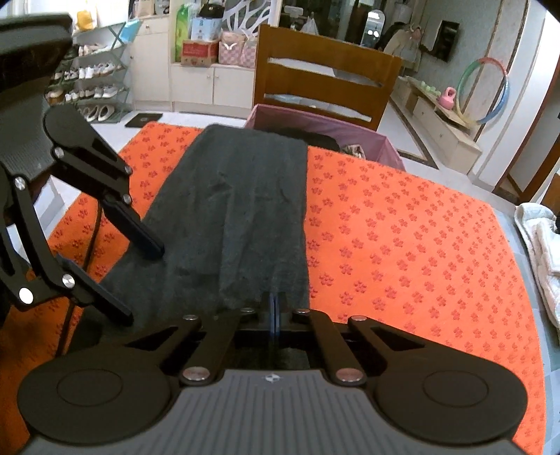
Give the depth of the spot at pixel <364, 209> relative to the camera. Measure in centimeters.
Depth: 26.3 cm.
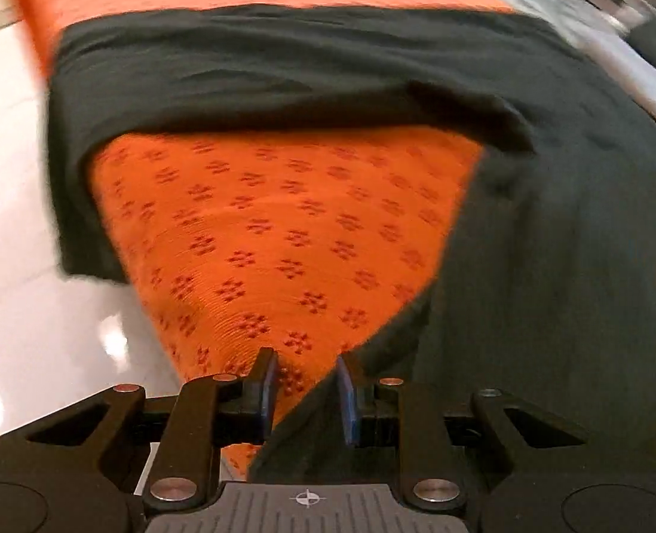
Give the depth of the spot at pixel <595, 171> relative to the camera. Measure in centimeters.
Depth: 29.9 cm.
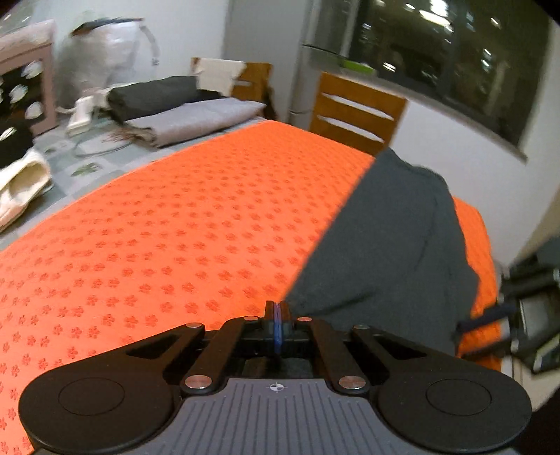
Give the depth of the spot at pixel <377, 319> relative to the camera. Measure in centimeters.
Depth: 20.9 cm.
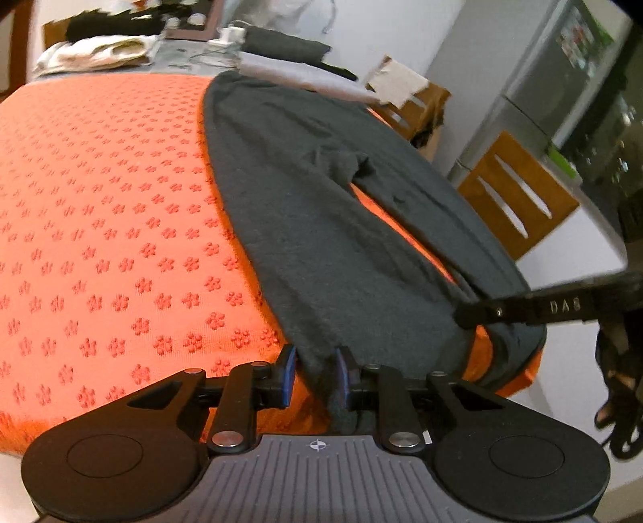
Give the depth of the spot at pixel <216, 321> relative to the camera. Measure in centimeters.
Depth: 16.8 cm.
